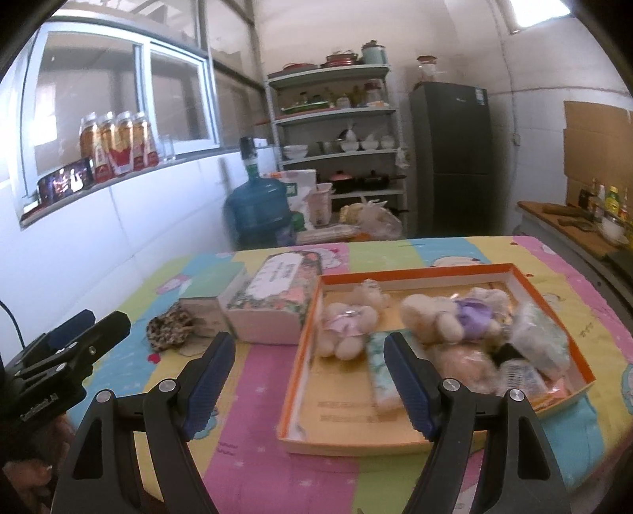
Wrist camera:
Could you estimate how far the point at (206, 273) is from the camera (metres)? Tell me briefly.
Close to 0.32 m.
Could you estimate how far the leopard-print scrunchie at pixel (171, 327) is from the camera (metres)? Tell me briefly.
Close to 0.29 m.
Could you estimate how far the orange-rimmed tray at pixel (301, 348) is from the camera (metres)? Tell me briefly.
Close to 0.22 m.
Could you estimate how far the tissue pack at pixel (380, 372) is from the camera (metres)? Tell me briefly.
Close to 0.18 m.
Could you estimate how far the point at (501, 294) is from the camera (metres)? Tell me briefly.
Close to 0.21 m.
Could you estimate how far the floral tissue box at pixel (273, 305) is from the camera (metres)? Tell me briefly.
Close to 0.25 m.
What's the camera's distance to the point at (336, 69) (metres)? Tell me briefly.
Roughly 1.38 m.
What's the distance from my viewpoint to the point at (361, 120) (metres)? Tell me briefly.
Depth: 1.77 m.
